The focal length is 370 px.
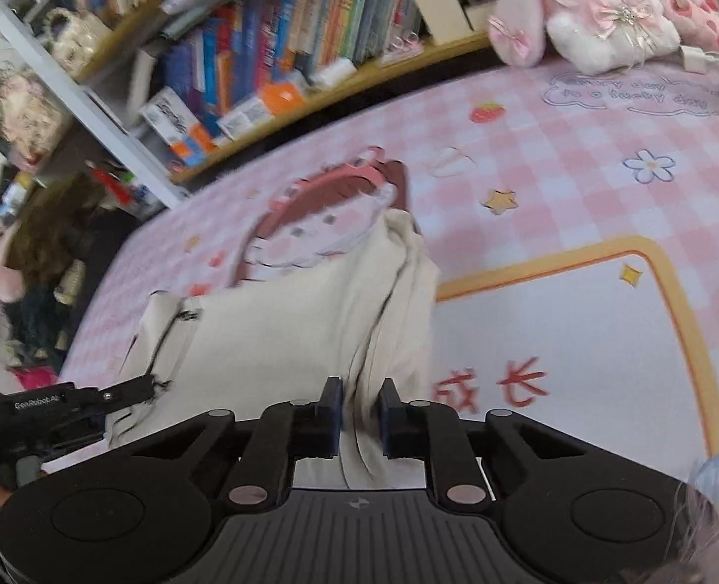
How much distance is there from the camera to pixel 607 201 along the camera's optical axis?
20.8 cm

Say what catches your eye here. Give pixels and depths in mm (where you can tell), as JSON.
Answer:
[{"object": "bookshelf", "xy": [289, 67], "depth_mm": 496}, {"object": "shirt", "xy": [319, 316]}, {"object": "stuffed toy", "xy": [593, 23], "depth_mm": 239}, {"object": "cream garment", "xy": [289, 336]}, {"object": "worktop", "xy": [568, 326], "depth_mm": 182}]

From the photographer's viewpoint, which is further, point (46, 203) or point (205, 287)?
point (46, 203)

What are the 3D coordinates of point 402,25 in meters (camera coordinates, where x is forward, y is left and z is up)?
(0.420, -0.061, 0.373)

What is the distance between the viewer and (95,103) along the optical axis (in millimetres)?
495

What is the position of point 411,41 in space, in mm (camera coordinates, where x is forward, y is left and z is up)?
(432, -73, 352)

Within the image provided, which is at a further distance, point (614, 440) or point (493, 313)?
point (493, 313)

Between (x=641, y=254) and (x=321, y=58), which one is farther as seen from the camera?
(x=321, y=58)

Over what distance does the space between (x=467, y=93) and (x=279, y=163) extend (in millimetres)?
275

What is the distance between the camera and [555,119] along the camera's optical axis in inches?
10.95

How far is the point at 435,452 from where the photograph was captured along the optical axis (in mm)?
70

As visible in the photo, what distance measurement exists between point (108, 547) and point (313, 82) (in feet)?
1.959

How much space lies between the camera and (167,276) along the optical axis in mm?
495

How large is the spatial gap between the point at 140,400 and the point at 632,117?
1.500ft

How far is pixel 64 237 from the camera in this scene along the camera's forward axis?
1.998ft

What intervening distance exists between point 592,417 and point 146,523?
18.4 centimetres

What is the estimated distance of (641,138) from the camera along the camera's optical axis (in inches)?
8.52

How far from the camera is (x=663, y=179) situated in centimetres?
19.0
